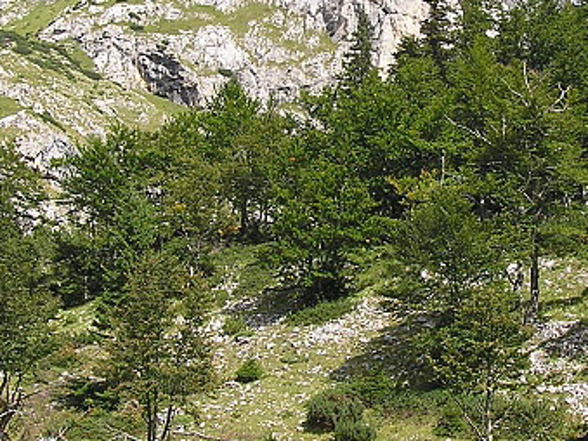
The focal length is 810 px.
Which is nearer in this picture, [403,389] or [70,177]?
[403,389]

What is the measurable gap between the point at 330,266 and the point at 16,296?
1930 cm

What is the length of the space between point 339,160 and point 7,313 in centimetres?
2688

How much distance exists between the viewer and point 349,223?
51.1m

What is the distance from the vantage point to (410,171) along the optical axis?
6098cm

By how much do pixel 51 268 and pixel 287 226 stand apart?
27872 mm

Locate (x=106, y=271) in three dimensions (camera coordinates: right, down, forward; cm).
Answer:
(-1248, 338, 5867)

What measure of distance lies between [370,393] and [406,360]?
3570 millimetres

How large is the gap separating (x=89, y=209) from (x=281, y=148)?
16.8m

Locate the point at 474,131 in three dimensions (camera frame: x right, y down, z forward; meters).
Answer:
(12.03, -5.96, 52.70)

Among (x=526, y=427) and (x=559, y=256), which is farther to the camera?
(x=559, y=256)

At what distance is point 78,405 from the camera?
47.0 m

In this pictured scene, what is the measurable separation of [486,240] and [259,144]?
33521mm

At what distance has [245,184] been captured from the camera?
6732cm

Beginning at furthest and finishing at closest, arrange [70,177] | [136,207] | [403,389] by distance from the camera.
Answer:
[70,177], [136,207], [403,389]

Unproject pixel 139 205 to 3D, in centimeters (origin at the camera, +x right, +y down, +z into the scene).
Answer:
(-1073, -116, 6051)

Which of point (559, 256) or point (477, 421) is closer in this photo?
point (477, 421)

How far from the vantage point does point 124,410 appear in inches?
1257

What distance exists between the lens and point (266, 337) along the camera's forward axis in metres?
50.5

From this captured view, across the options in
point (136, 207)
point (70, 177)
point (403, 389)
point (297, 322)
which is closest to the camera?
point (403, 389)

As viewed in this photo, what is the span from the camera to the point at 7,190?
250 feet

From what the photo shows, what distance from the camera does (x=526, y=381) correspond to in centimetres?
3553

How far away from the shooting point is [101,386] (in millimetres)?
42908
